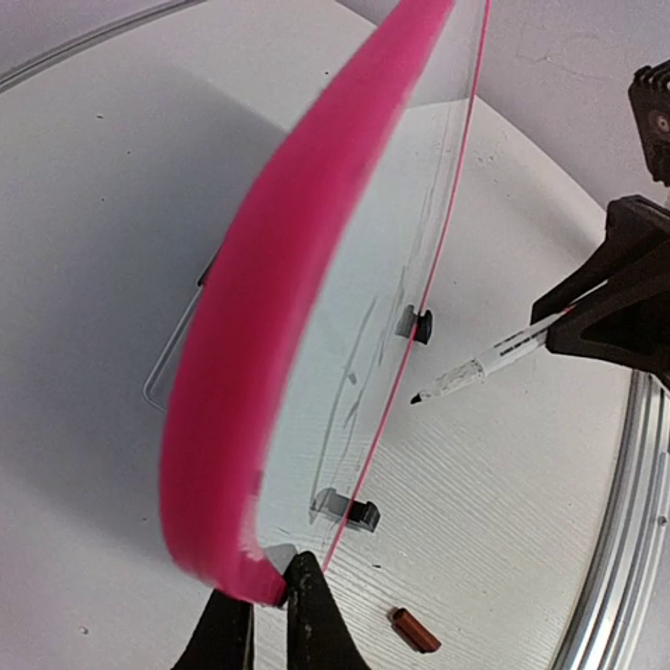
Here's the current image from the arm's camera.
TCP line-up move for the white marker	right 10.8 cm / up 0.1 cm
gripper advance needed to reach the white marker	10.3 cm
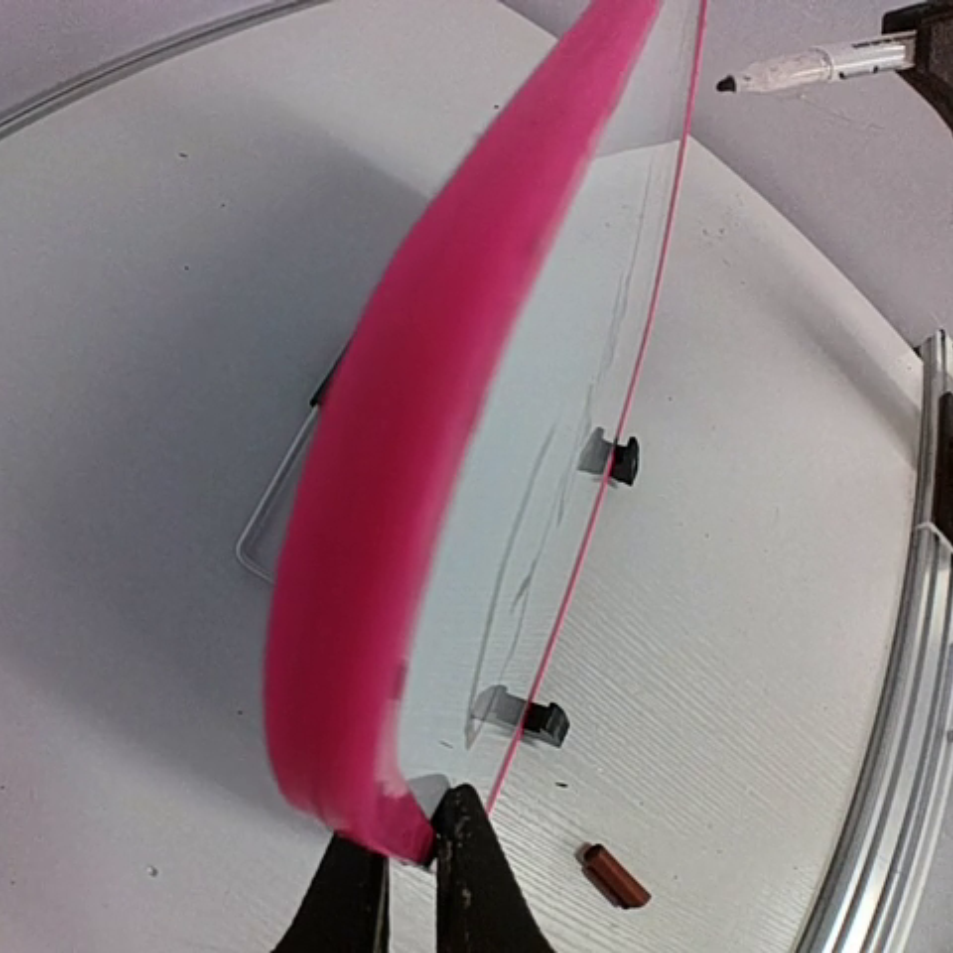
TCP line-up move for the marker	right 10.5 cm / up 12.4 cm
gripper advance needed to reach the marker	9.5 cm
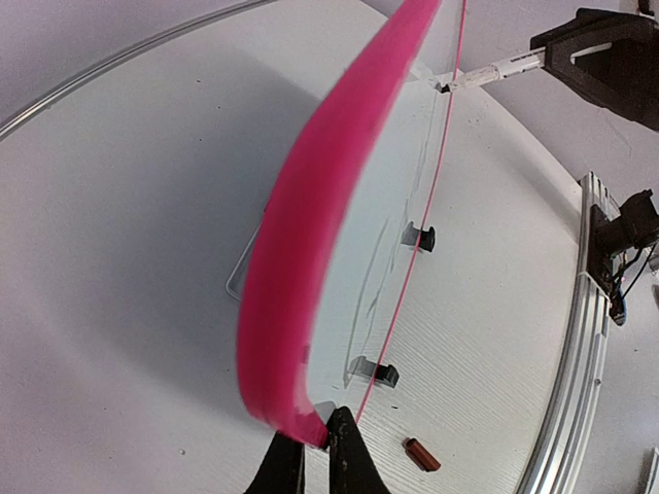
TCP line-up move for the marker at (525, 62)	right 10.7 cm / up 10.9 cm
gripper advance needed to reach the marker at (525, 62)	11.0 cm
